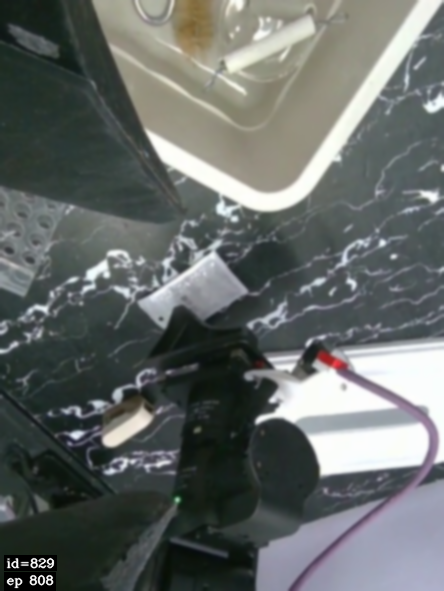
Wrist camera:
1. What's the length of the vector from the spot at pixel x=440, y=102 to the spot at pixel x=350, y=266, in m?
0.157
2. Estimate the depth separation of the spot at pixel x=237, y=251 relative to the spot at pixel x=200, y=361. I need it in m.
0.073
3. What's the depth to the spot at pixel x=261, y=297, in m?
0.505
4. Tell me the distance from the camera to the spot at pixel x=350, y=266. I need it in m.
0.492
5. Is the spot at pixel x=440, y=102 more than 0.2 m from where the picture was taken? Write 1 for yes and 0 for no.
1
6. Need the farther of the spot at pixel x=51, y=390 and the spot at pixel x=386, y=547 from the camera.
spot at pixel x=386, y=547
